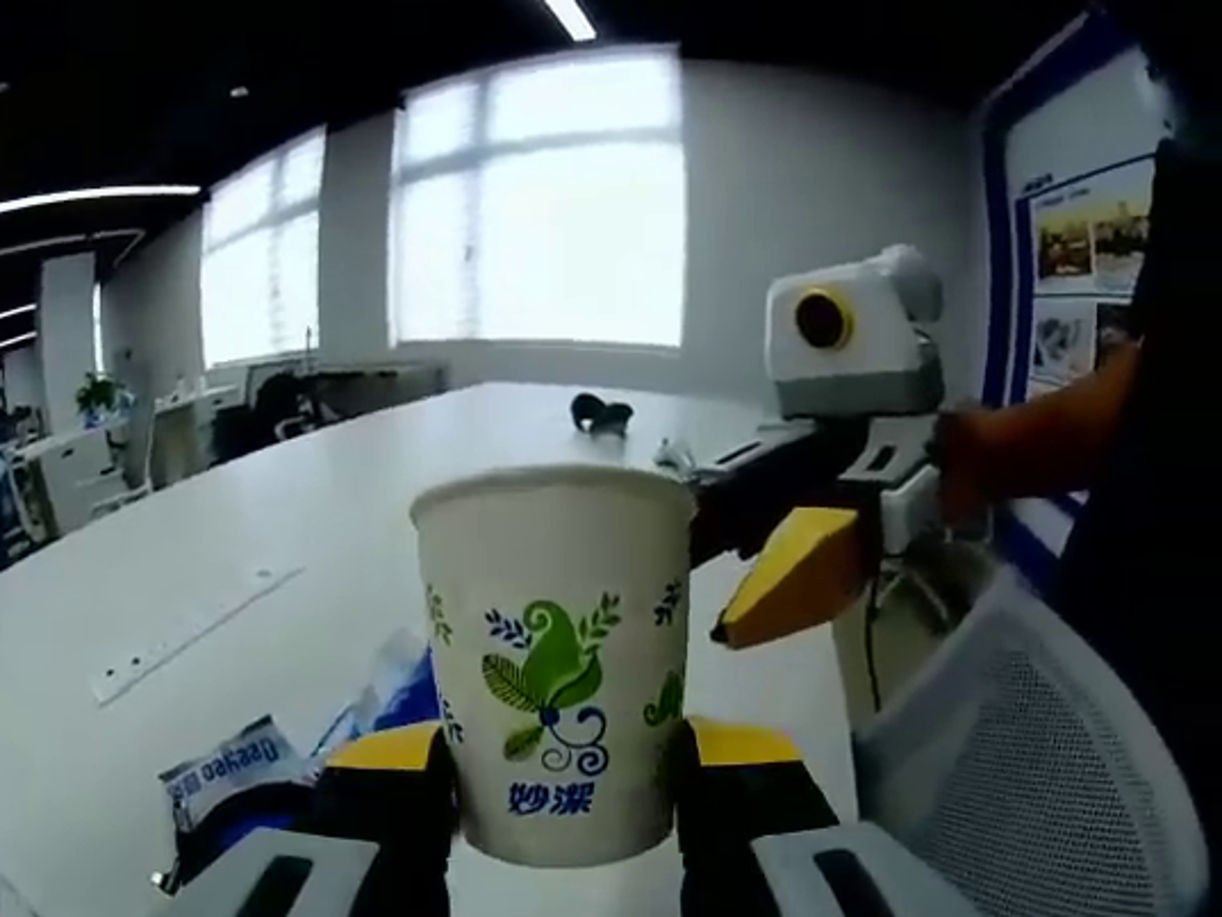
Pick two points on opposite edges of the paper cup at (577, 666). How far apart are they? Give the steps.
Actual size ≈ 5.1 cm
Edges: (435, 666), (683, 666)
Size in pixels = 683 - 435 = 248 px
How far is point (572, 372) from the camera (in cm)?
238.5
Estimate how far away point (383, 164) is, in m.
2.247
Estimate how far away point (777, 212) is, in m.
1.714
